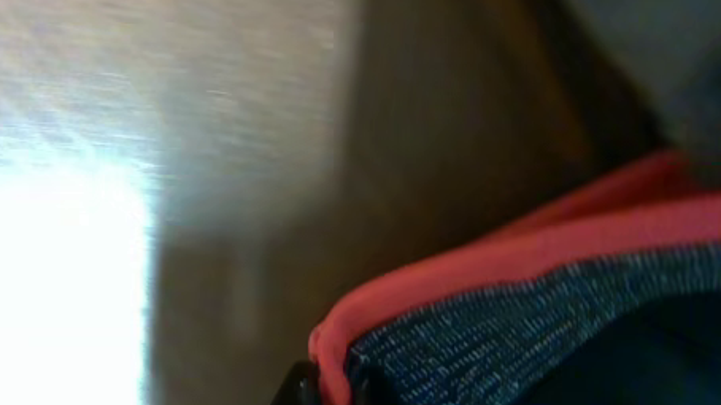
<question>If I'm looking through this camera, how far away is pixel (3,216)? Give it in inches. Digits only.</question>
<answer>3.2</answer>
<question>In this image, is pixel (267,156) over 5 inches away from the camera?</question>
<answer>no</answer>
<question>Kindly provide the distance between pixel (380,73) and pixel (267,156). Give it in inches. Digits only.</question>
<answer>1.0</answer>
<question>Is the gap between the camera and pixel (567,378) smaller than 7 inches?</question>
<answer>yes</answer>
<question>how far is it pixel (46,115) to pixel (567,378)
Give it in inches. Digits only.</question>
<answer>4.2</answer>
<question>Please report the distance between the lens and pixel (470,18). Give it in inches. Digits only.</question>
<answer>3.7</answer>
